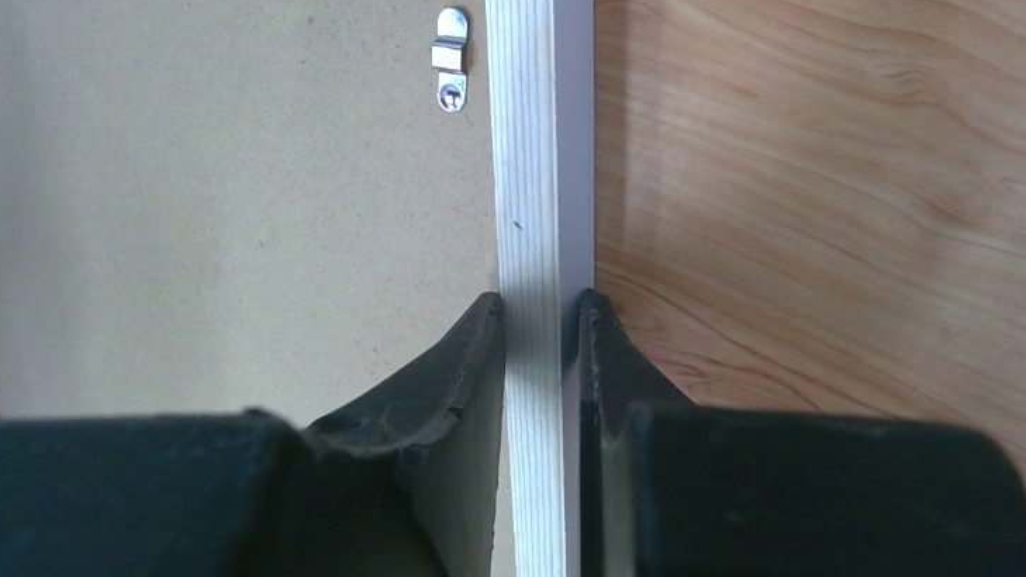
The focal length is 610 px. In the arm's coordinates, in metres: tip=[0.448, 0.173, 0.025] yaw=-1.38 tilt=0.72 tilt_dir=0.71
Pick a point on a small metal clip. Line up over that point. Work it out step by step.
Small metal clip: at (451, 21)
Where the gripper would land: (534, 308)
Error right in the picture ≈ -0.018 m
Error up in the picture ≈ 0.068 m
Picture right, in the arm's axes = (cos(yaw), sin(yaw)) = (cos(-1.38), sin(-1.38)) = (0.190, -0.982)
Picture up, in the arm's axes = (-sin(yaw), cos(yaw)) = (0.982, 0.190)
Move = error right × picture right + error up × picture up = -0.018 × (0.190, -0.982) + 0.068 × (0.982, 0.190) = (0.063, 0.031) m
New position = tip + move = (0.448, 0.173) + (0.063, 0.031) = (0.511, 0.204) m
Distance to move = √(0.063² + 0.031²) = 0.070 m
Lined up to begin with (within 0.02 m)? 0.070 ≥ 0.02, so no
